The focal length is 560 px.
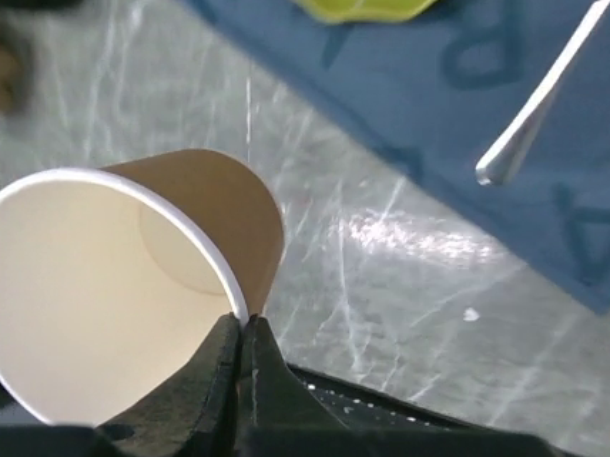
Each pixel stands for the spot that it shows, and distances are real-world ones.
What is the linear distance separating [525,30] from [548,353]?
0.183 metres

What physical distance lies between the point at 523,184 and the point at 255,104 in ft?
0.624

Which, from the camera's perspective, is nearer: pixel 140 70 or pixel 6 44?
pixel 140 70

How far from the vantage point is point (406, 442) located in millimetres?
33

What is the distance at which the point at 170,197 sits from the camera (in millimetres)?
134

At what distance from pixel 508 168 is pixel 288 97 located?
0.503 feet

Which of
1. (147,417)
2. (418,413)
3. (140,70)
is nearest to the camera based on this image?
(147,417)

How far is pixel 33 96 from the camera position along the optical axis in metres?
0.535

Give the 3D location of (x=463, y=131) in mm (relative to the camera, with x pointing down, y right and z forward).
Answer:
(-56, 91, 336)

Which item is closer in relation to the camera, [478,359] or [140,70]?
[478,359]

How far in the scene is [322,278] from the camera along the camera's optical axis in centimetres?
40.7

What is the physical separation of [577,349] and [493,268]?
6.5cm

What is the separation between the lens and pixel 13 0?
42.6 cm

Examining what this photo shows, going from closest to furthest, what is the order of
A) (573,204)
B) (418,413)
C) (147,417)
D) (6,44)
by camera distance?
1. (147,417)
2. (573,204)
3. (418,413)
4. (6,44)

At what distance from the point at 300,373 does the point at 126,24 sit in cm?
31.6

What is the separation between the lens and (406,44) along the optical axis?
34.1cm

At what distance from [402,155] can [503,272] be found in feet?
0.306

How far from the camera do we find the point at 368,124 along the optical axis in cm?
36.3

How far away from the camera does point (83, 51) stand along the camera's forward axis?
48.9cm

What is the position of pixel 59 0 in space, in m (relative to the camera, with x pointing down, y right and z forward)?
(-0.187, -0.201, 0.453)

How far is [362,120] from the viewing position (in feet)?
1.196

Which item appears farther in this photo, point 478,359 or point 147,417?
point 478,359

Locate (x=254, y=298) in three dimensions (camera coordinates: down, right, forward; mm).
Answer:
(18, -13, 144)
